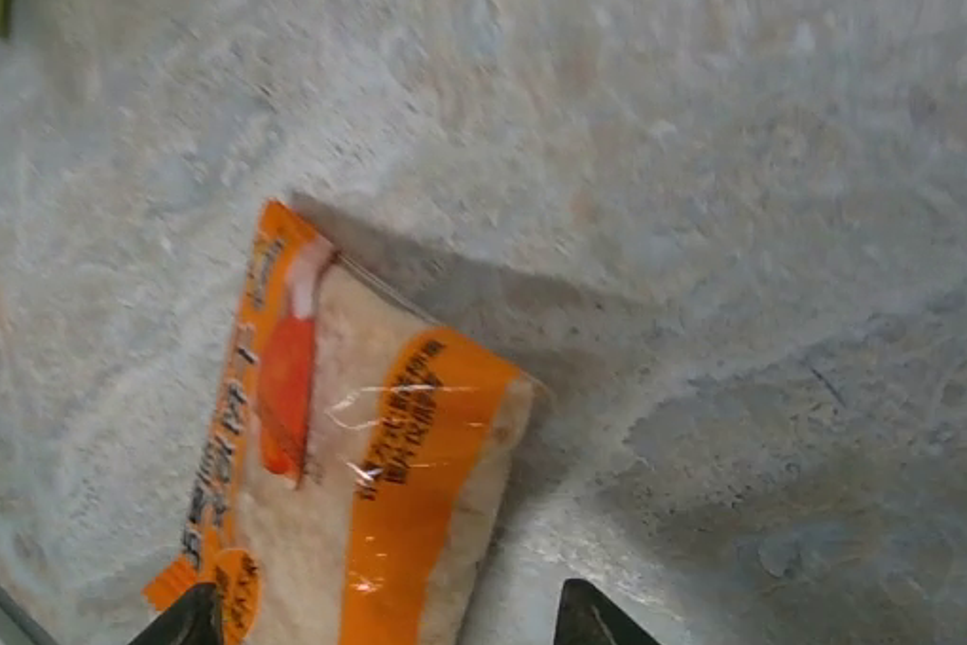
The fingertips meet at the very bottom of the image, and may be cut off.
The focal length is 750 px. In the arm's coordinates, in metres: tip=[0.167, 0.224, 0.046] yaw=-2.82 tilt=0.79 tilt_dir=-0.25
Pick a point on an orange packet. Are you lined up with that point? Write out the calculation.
Orange packet: at (359, 537)
Where the gripper would land if it went straight down: (541, 546)
Error right in the image: about -0.020 m
Error up in the image: about 0.003 m
Image right, in the arm's axes = (cos(yaw), sin(yaw)) = (cos(-2.82), sin(-2.82)) = (-0.949, -0.316)
Image up, in the arm's axes = (-sin(yaw), cos(yaw)) = (0.316, -0.949)
Move = error right * image right + error up * image up = -0.020 * (-0.949, -0.316) + 0.003 * (0.316, -0.949) = (0.020, 0.003) m
Goal = tip + move = (0.167, 0.224) + (0.020, 0.003) = (0.187, 0.227) m
Length of the move = sqrt(0.020^2 + 0.003^2) = 0.02022 m
Lined up (within 0.02 m)? 0.02022 >= 0.02, so no
